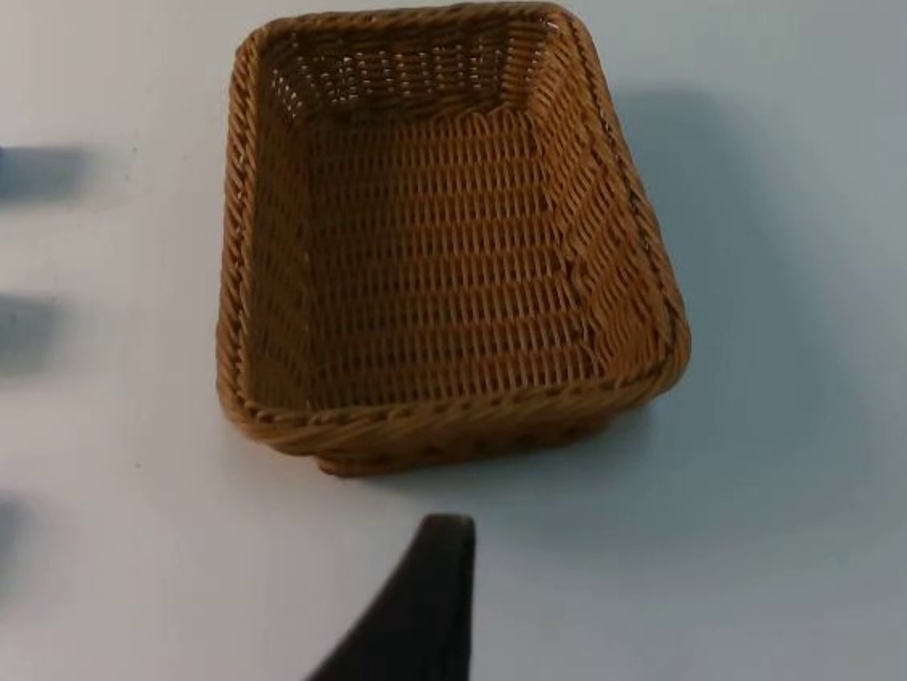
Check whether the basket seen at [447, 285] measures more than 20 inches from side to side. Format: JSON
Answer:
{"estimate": false}
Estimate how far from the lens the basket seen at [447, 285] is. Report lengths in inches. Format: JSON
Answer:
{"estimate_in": 19.8}
